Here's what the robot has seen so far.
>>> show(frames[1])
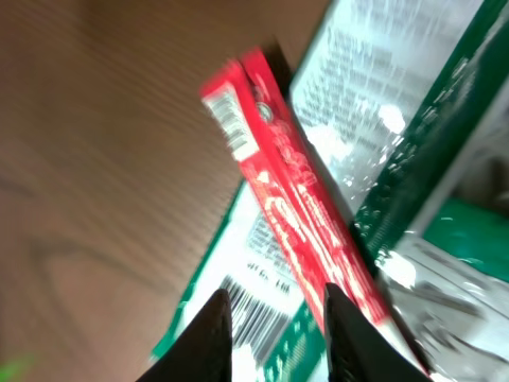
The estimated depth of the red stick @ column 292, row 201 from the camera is one hundred thirty-nine millimetres.
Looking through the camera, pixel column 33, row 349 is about two hundred thirty-seven millimetres away.
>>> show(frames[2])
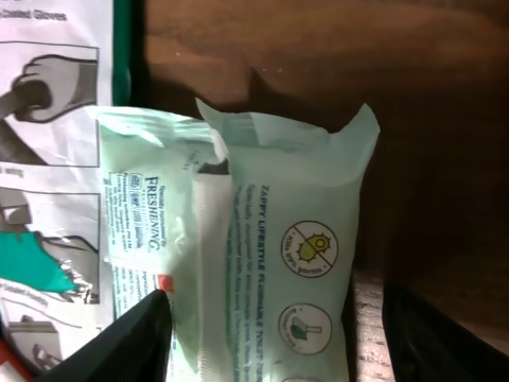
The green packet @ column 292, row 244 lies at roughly eighty-four millimetres from the camera.
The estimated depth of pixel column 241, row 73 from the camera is one hundred three millimetres.
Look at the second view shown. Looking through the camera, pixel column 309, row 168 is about eighty-five millimetres away.
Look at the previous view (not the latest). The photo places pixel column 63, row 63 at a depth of two hundred two millimetres.
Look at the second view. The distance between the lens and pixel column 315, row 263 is eighty-four millimetres.
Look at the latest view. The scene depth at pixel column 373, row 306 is one hundred millimetres.
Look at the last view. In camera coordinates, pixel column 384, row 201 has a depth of ninety-four millimetres.
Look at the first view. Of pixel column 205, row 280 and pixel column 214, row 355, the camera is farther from pixel column 205, row 280.
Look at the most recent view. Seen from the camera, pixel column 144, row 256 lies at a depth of ninety-seven millimetres.
